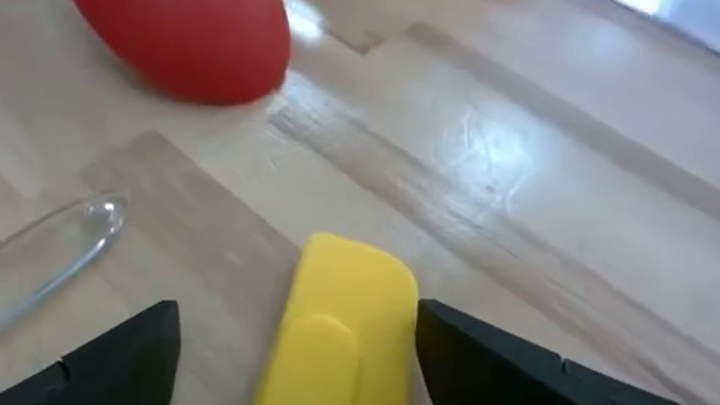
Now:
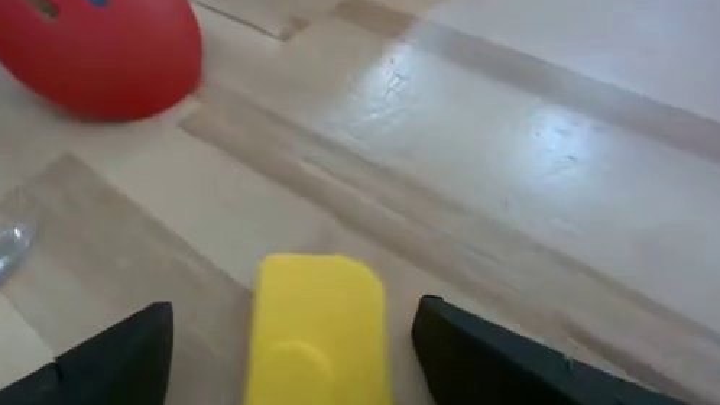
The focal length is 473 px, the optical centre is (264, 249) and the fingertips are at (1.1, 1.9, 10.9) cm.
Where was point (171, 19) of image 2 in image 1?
[261, 9]
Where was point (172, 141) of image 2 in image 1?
[264, 135]
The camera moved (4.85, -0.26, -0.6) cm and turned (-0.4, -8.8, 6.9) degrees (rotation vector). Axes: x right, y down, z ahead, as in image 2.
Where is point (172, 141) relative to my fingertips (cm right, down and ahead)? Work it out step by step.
Same point in image 1: (264, 135)
Lens distortion: small
With the camera's turn undone = (264, 135) rotated by (0.4, 8.8, -6.9) degrees = (323, 127)
Shift in x = 323 - 172 = 151 px
Pixels from centre = 323 - 264 = 59 px
Depth = (focal length × move right - pixels from centre × move ahead) / shift = (473 × 4.85 - 59 × (-0.6)) / 151 = (2294.05 - (-35.4)) / 151 = 2329.45 / 151 = 15.4 cm
Right of the camera = (x - centre x) × depth / focal length = (172 - 264) × 15.4 / 473 = -3.0 cm
Down from the camera = (y - centre y) × depth / focal length = (141 - 249) × 15.4 / 473 = -3.5 cm
Offset = (right, down, depth) - fingertips = (-3.0, -3.5, 15.4) - (1.1, 1.9, 10.9) = (-4.1, -5.4, 4.5) cm
Would the fingertips close on that exact spot? no
